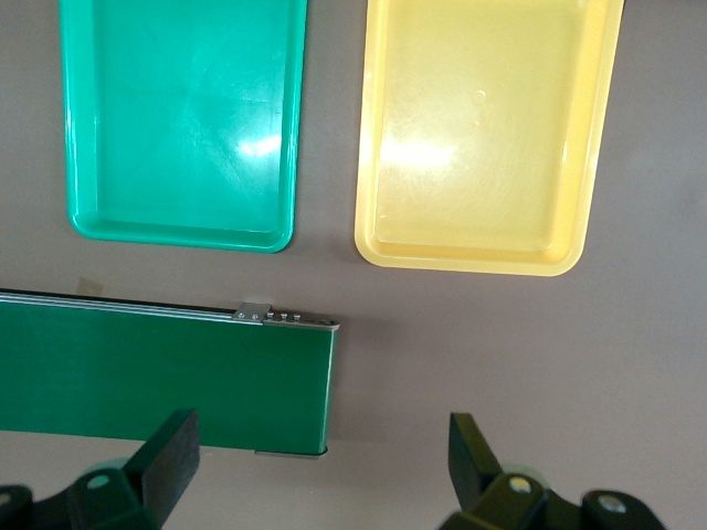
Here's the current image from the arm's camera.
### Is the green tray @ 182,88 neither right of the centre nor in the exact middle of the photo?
Yes.

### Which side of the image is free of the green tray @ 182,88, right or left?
Right.

